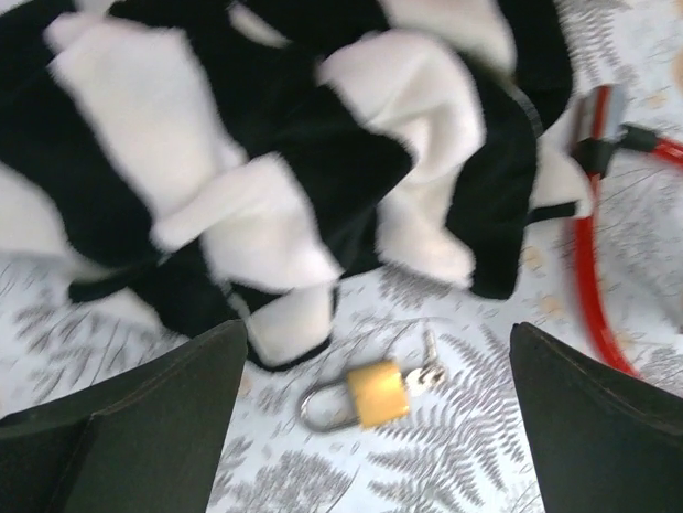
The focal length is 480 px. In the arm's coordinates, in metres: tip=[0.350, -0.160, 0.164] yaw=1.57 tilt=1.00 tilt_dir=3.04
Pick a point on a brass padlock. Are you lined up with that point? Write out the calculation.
Brass padlock: pixel (375, 385)
Where the gripper would land if it went straight down: (342, 327)
Offset right in the picture ≈ 0.019 m
Offset up in the picture ≈ -0.034 m
Picture right, in the arm's axes = (cos(yaw), sin(yaw)) = (cos(1.57), sin(1.57)) = (0.001, 1.000)
Picture up, in the arm's axes = (-sin(yaw), cos(yaw)) = (-1.000, 0.001)
Move = offset right × picture right + offset up × picture up = 0.019 × (0.001, 1.000) + (-0.034) × (-1.000, 0.001) = (0.034, 0.019) m
Goal = tip + move = (0.350, -0.160) + (0.034, 0.019) = (0.384, -0.141) m
Distance to move = √(0.034² + 0.019²) = 0.039 m
Lined up (within 0.02 m)? 0.039 ≥ 0.02, so no
